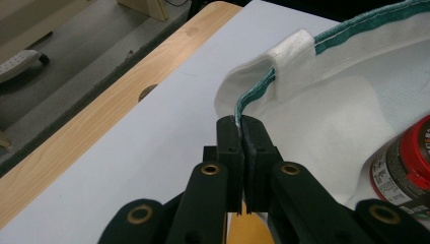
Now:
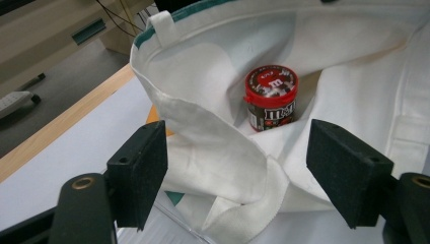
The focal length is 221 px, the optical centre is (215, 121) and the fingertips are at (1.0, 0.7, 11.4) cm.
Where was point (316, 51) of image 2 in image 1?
out of view
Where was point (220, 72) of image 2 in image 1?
[355, 123]
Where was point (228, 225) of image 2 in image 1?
out of view
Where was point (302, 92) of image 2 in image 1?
out of view
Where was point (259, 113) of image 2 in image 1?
[424, 200]
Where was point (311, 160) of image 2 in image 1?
out of view
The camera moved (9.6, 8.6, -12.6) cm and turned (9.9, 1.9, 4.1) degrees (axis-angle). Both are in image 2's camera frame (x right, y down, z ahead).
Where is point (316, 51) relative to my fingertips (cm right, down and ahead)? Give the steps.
Match in image 1: out of view, so can't triangulate
Depth by eye ≈ 29.1 cm
Right of the camera ≈ 13.5 cm
Down from the camera ≈ -9.4 cm
From the fingertips = (right, down, depth) - fingertips = (13.5, -9.4, 29.1) - (1.0, 0.7, 11.4) = (12.5, -10.1, 17.7) cm
Would the fingertips close on that exact spot? no
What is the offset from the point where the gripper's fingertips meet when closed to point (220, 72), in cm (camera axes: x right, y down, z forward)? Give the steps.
Match in image 1: (355, 123)
Lens distortion: small
Corrected for the turn = (355, 123) rotated by (-9.9, -1.9, -4.1) degrees = (348, 151)
Parallax in x = 348 - 220 = 128 px
Pixels from centre = 348 - 215 = 133 px
Depth = (focal length * move right - pixels from centre * move ahead) / parallax = (221 * 9.6 - 133 * (-12.6)) / 128 = (2121.6 - (-1675.8)) / 128 = 3797.4 / 128 = 29.7 cm
Right of the camera = (x - centre x) * depth / focal length = (220 - 215) * 29.7 / 221 = 0.7 cm
Down from the camera = (y - centre y) * depth / focal length = (72 - 121) * 29.7 / 221 = -6.6 cm
From the fingertips = (right, down, depth) - fingertips = (0.7, -6.6, 29.7) - (1.0, 0.7, 11.4) = (-0.3, -7.3, 18.3) cm
Would the fingertips close on that exact spot? no
